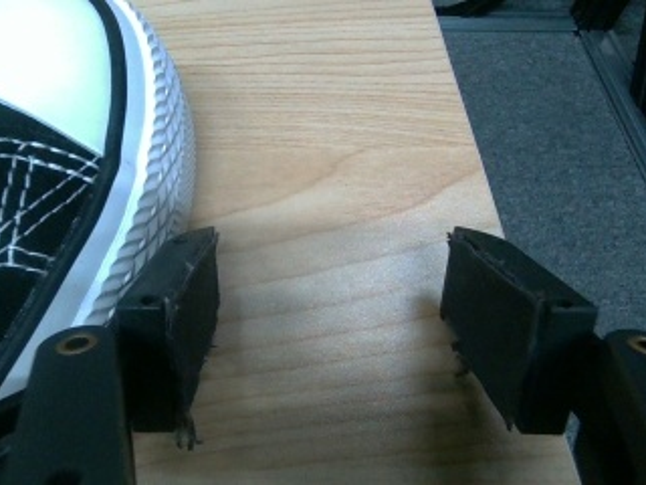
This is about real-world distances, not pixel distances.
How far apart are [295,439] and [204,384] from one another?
0.079 feet

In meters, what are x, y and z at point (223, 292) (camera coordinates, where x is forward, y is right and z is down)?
(0.111, -0.026, 0.013)

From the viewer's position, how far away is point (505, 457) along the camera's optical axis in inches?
3.82

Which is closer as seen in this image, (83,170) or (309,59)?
(83,170)

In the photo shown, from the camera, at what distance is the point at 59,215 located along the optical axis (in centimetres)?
7.7

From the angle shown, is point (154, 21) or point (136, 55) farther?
point (154, 21)

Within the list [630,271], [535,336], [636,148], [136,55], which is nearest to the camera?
[535,336]

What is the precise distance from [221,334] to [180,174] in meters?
0.040

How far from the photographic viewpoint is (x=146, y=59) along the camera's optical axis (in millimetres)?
98

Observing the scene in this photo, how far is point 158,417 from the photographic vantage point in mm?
67

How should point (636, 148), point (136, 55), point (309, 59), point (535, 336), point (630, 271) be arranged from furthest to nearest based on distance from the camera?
point (636, 148)
point (630, 271)
point (309, 59)
point (136, 55)
point (535, 336)

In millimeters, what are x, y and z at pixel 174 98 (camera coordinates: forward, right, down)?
(104, -36, -35)

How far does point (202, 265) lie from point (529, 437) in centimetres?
8.0

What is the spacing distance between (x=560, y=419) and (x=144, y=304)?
6.8 centimetres

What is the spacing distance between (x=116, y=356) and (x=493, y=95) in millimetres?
1017

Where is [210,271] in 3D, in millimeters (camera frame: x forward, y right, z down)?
(85, -22, 6)

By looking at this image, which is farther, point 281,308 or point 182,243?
point 281,308

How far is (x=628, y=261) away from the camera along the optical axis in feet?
2.514

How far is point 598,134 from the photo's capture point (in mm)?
904

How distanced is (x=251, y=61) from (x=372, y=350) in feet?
0.356

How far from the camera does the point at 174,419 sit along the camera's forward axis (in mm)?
67

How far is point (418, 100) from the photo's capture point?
0.148m

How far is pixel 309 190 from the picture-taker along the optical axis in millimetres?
128
